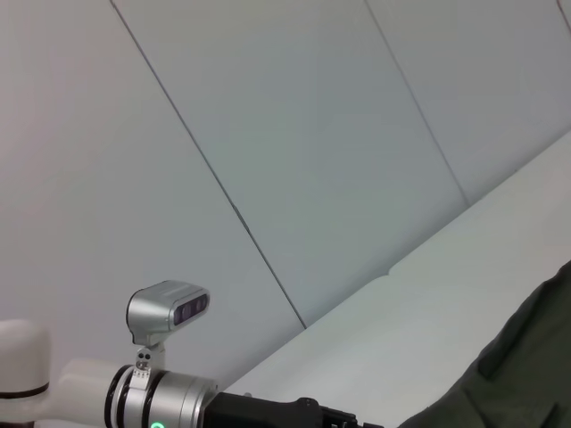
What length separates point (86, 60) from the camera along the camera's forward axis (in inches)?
30.23

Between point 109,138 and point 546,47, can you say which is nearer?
point 109,138

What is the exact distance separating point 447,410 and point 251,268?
45.0cm

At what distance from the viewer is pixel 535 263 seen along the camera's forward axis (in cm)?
65.0

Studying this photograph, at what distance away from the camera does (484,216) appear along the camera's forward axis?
899 mm

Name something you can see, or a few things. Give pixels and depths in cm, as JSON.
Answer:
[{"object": "shirt", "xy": [509, 379], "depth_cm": 48.0}, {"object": "pale panelled wall", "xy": [294, 134], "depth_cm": 88.4}]

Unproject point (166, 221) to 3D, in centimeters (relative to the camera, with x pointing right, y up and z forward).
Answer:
(-18.7, -0.7, 82.0)

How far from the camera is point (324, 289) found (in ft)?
3.011

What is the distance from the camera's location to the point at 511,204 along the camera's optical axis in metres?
0.882

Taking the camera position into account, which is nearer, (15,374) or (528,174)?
(15,374)

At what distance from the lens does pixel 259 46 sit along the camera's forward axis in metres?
0.855

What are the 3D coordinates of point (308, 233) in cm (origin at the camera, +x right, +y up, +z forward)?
(3.1, -2.7, 90.2)

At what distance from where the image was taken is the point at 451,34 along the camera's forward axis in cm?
97.6

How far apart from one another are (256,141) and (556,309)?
0.500 m

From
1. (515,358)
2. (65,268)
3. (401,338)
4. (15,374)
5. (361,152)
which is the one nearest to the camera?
(15,374)

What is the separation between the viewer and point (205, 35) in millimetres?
824

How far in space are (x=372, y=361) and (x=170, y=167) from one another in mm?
409

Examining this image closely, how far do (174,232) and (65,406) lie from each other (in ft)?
1.386
